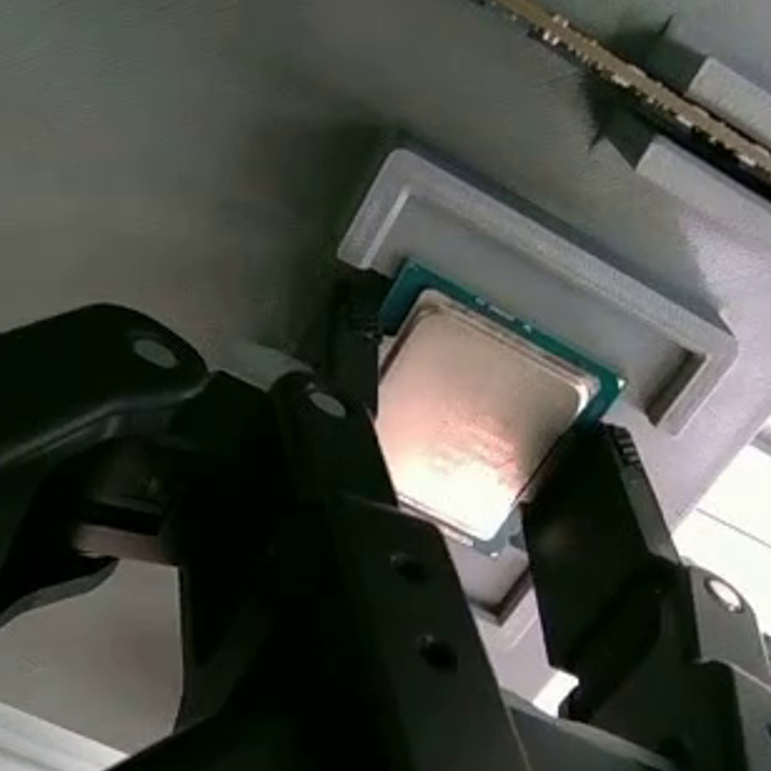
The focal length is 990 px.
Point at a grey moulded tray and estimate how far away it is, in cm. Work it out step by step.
Location: (434, 214)
Endpoints: (366, 196), (718, 382)
Size in the image = sqrt((718 - 366)^2 + (382 - 196)^2) = 398 px
Physical size: about 5.8 cm
Depth = focal length * physical size / size in the image = 990 * 5.8 / 398 = 14.4 cm
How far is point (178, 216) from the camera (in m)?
0.148
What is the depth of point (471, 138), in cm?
14.1
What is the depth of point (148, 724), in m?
0.199
